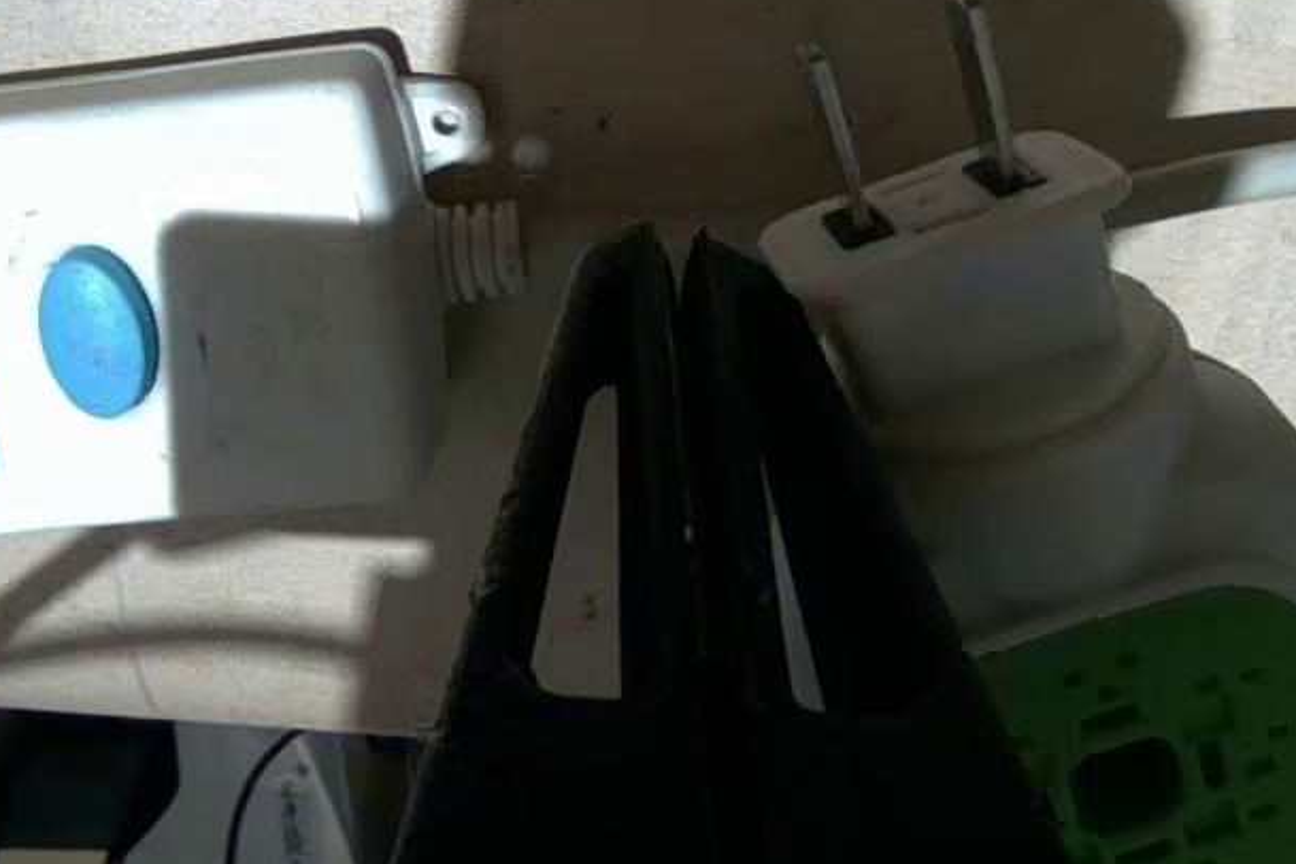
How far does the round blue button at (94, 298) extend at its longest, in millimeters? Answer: Measured end to end, the round blue button at (94, 298) is approximately 21 mm.
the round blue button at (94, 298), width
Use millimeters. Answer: The width of the round blue button at (94, 298) is 14 mm.
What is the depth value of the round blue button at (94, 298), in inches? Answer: In camera coordinates, the round blue button at (94, 298) has a depth of 6.4 in.
